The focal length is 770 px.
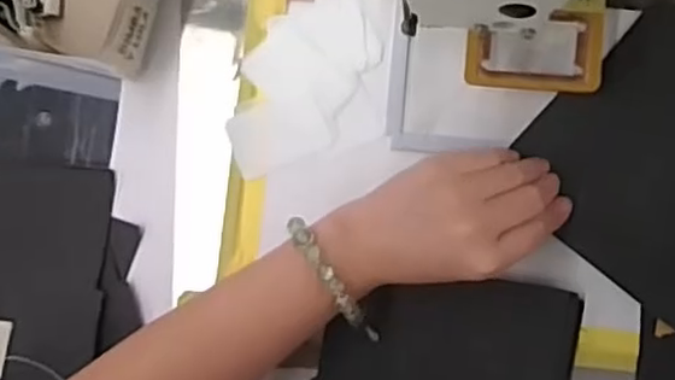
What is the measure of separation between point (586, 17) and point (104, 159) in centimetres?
31.0

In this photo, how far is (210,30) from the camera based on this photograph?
51.4 centimetres

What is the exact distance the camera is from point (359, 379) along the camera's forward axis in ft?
1.473

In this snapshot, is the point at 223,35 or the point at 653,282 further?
the point at 223,35

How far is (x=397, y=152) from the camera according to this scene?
0.481 meters

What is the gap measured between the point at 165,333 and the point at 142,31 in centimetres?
20.1

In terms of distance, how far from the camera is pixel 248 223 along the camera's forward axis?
0.488m

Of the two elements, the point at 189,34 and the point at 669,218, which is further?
the point at 189,34

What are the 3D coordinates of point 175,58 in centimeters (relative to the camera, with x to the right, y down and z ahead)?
(-10.0, -8.2, 51.8)

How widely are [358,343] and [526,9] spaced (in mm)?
207

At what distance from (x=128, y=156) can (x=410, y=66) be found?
0.608 ft

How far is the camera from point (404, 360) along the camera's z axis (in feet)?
1.472

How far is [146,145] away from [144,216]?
0.150ft

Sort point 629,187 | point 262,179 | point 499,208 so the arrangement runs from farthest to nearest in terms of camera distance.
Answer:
1. point 262,179
2. point 629,187
3. point 499,208

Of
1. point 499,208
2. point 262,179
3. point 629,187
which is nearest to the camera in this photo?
point 499,208

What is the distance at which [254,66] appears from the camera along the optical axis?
505 mm

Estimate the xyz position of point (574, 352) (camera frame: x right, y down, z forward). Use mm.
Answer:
(140, 96, 440)

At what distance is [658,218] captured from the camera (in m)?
0.435

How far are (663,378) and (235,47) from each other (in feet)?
1.087

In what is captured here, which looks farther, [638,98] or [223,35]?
[223,35]

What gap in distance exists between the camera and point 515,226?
0.396 metres

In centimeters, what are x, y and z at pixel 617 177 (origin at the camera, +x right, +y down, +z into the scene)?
(16.7, -0.8, 44.7)

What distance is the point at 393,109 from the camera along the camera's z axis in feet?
1.591
